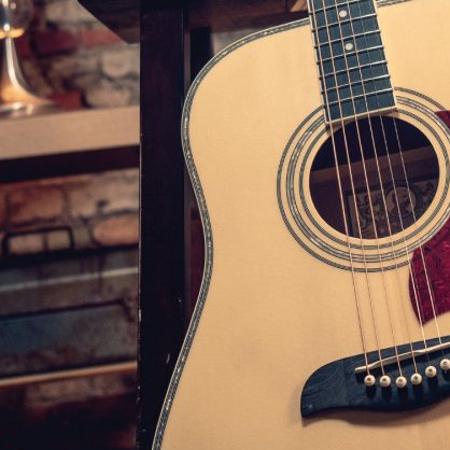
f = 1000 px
How wide is the sound hole where the fingers would close on it?
a. 15.8 cm
b. 9.9 cm
c. 6.2 cm
b
